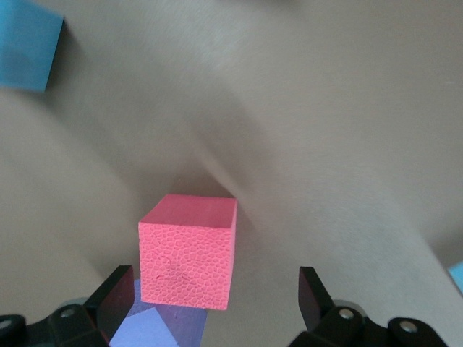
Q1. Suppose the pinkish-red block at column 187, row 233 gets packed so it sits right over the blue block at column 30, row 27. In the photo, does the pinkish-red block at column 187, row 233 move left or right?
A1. left

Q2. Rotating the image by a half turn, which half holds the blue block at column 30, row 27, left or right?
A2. right

